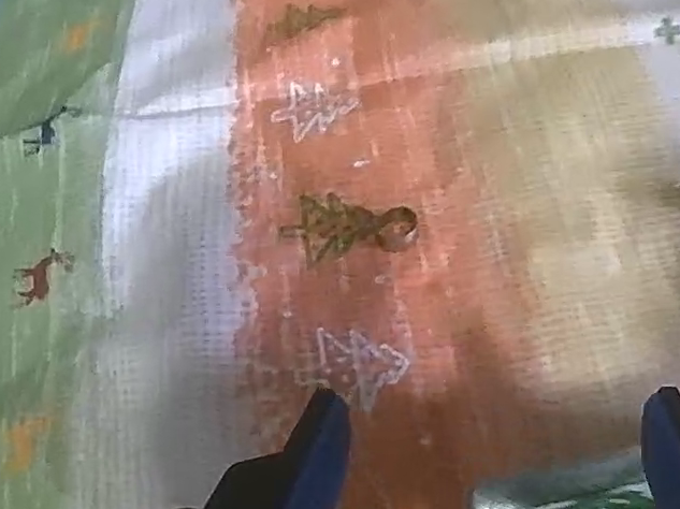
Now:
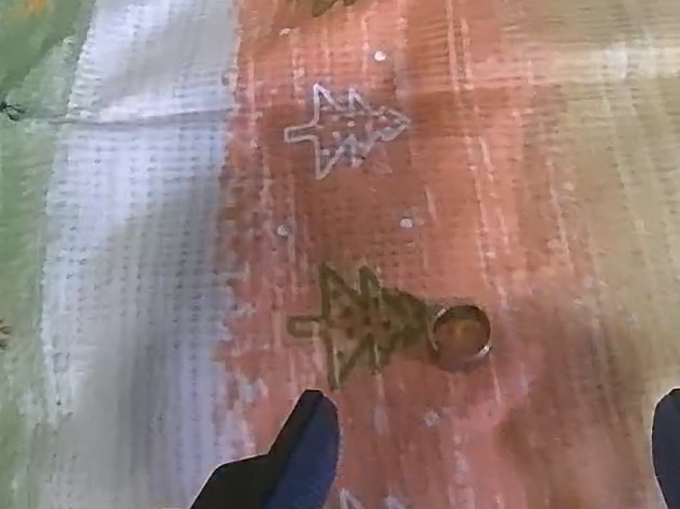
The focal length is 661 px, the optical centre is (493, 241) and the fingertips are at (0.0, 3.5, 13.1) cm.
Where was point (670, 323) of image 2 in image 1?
[545, 213]
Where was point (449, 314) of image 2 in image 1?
[389, 217]
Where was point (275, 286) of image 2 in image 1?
[269, 208]
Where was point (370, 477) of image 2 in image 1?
[337, 318]
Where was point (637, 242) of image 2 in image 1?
[518, 163]
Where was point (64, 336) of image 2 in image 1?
[118, 255]
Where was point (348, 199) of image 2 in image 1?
[318, 152]
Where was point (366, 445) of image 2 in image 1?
[335, 300]
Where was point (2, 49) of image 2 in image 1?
[55, 75]
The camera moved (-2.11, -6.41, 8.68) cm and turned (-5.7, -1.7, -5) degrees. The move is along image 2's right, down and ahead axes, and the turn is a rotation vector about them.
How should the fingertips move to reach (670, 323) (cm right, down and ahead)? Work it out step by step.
In image 1: (545, 213)
Lens distortion: small
Without the rotation = (545, 213) rotated by (5.7, 1.7, 5) degrees = (570, 152)
Parallax in y = 152 - 323 = -171 px
Pixels from centre = 152 - 241 = -89 px
Depth = (focal length * move down - pixels from centre * move ahead) / parallax = (661 * (-6.41) - (-89) * 8.68) / (-171) = (-4237.01 - (-772.52)) / (-171) = -3464.49 / (-171) = 20.3 cm
Right of the camera ≈ 5.6 cm
Down from the camera ≈ 2.6 cm
Offset = (right, down, depth) - fingertips = (5.6, 2.6, 20.3) - (0.0, 3.5, 13.1) = (5.6, -0.9, 7.2) cm
Between the fingers? no
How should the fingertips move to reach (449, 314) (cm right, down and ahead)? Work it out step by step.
In image 1: (389, 217)
Lens distortion: small
Without the rotation = (389, 217) rotated by (5.7, 1.7, 5) degrees = (414, 143)
Parallax in y = 143 - 314 = -171 px
Pixels from centre = 143 - 241 = -98 px
Depth = (focal length * move down - pixels from centre * move ahead) / parallax = (661 * (-6.41) - (-98) * 8.68) / (-171) = (-4237.01 - (-850.64)) / (-171) = -3386.37 / (-171) = 19.8 cm
Right of the camera = (x - centre x) * depth / focal length = (449 - 493) * 19.8 / 661 = -1.3 cm
Down from the camera = (y - centre y) * depth / focal length = (314 - 241) * 19.8 / 661 = 2.2 cm
Offset = (right, down, depth) - fingertips = (-1.3, 2.2, 19.8) - (0.0, 3.5, 13.1) = (-1.3, -1.3, 6.7) cm
Between the fingers? no
